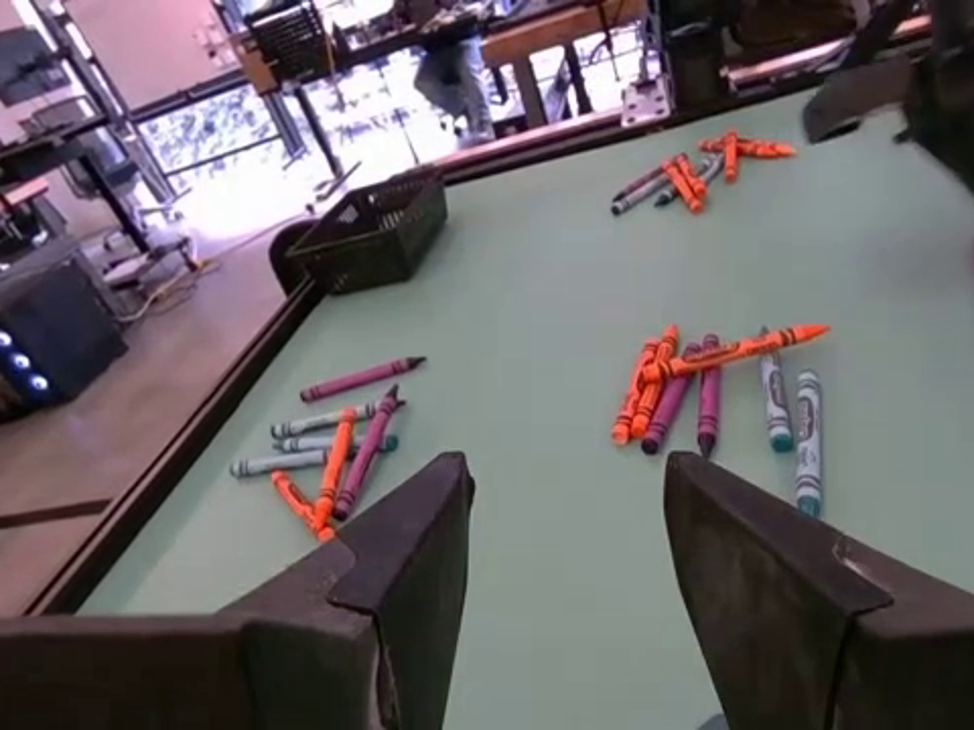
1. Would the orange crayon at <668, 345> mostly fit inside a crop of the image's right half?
yes
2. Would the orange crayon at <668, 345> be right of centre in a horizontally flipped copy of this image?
no
